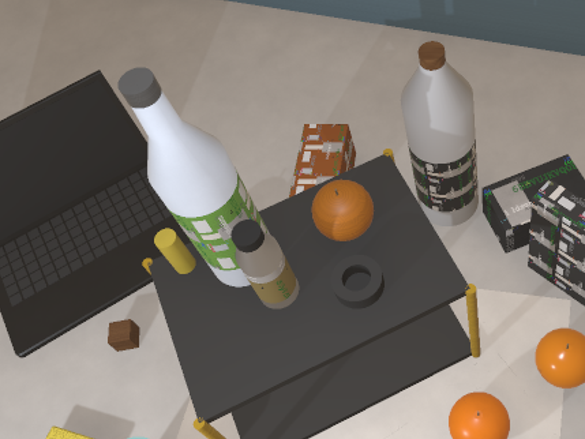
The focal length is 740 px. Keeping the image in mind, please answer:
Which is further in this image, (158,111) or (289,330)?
(289,330)

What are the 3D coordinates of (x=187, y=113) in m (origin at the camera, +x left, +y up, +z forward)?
(0.175, 0.178, 1.275)

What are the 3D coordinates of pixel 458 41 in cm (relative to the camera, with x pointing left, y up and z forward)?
(-28.1, 30.3, 122.2)

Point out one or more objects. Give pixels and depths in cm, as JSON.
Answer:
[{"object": "box", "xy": [570, 241], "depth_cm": 83.6}, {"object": "bottle", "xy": [441, 138], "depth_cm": 86.9}]

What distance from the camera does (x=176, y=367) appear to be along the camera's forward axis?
1030 mm

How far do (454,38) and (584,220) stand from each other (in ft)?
1.736

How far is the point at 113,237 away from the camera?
3.794 feet

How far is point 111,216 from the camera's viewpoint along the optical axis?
3.868 feet

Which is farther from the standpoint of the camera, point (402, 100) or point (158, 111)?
point (402, 100)

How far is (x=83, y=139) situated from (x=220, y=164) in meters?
0.510

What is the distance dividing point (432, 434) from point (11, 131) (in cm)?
70.7

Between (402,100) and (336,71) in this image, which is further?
(336,71)

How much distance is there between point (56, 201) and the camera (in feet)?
3.909

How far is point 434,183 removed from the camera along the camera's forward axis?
0.954 metres

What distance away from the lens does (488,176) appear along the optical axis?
3.503 feet

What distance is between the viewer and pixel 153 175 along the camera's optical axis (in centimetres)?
69.6

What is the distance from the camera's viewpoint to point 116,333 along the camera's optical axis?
1.045 m

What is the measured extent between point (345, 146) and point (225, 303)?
0.344 meters
